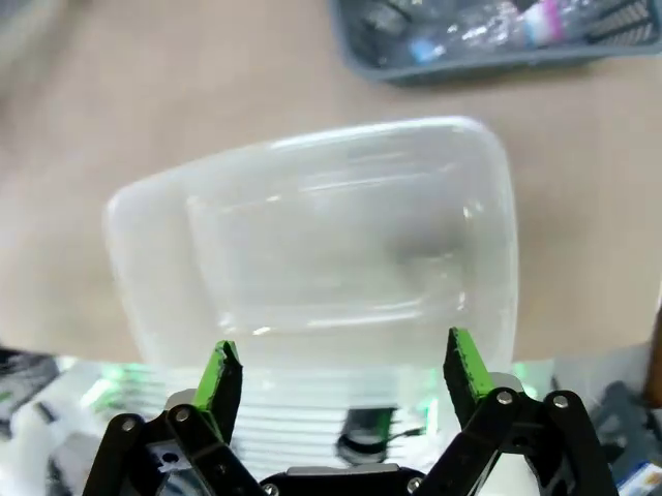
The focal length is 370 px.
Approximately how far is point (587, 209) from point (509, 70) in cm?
14.4

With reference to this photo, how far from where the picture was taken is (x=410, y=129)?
0.305 meters

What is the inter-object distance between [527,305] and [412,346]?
0.123m

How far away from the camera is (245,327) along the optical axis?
40.3 centimetres

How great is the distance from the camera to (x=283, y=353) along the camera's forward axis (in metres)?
0.402

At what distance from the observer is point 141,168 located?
1.234 ft

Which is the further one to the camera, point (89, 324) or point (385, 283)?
point (89, 324)

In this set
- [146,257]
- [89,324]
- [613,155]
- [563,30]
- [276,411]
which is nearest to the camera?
[563,30]

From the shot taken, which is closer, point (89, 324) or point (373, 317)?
point (373, 317)

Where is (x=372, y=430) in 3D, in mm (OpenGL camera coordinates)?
(61, -259, -510)

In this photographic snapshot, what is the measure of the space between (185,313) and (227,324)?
56 mm

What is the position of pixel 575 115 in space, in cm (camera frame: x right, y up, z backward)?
(21.6, 12.4, -26.5)

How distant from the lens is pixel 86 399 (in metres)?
0.630

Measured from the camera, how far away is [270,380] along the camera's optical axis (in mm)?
419

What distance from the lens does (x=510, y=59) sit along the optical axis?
23.0 centimetres

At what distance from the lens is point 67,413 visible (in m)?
0.583

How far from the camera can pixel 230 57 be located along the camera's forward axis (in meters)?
0.319

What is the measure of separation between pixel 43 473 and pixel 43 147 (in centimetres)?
58.4

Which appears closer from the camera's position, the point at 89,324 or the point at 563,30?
the point at 563,30

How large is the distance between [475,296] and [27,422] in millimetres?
790

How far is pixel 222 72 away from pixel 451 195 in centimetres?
24.6

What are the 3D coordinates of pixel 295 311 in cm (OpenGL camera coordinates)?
(-3.7, -5.8, -38.2)

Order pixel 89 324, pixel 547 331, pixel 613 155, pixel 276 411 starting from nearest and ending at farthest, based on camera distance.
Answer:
pixel 613 155 → pixel 547 331 → pixel 89 324 → pixel 276 411
